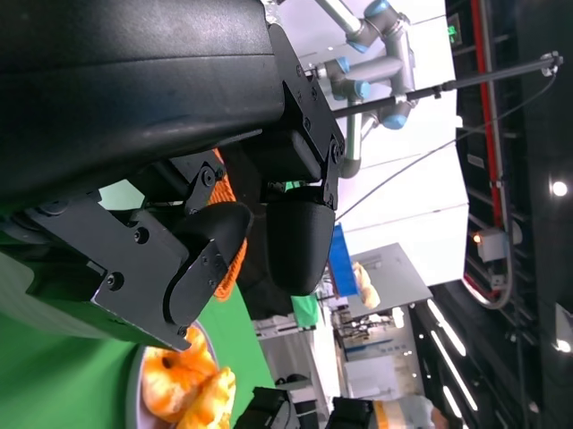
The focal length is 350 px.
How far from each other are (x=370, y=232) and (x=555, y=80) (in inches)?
91.05

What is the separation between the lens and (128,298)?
0.261 feet

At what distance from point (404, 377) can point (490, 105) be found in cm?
413.8

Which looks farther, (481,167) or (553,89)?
(481,167)

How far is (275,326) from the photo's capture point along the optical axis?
1.199 m

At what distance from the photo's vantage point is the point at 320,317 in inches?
51.19

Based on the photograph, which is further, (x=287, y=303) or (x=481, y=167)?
(x=481, y=167)

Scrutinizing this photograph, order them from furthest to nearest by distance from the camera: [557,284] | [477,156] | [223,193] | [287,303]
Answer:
1. [477,156]
2. [557,284]
3. [287,303]
4. [223,193]

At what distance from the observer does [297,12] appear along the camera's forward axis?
1.757 meters

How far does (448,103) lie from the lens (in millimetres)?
1977

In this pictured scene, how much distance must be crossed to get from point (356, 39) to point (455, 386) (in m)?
5.531

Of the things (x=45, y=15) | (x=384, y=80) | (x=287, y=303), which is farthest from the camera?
(x=384, y=80)

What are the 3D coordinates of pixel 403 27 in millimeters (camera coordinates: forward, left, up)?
(1575, -503, 859)

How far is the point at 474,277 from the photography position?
5.166 metres

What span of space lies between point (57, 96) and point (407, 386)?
21.071ft

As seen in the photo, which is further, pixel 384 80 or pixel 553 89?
pixel 553 89

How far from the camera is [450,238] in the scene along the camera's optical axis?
2.378 metres

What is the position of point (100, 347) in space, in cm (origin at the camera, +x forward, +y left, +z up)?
(32.5, 18.0, -12.3)

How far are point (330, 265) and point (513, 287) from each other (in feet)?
14.061

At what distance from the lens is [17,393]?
239 mm

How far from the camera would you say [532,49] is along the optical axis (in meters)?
3.091

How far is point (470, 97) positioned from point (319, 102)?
4.876 m

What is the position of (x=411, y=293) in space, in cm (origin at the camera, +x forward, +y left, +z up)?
(148.7, -50.6, -33.0)
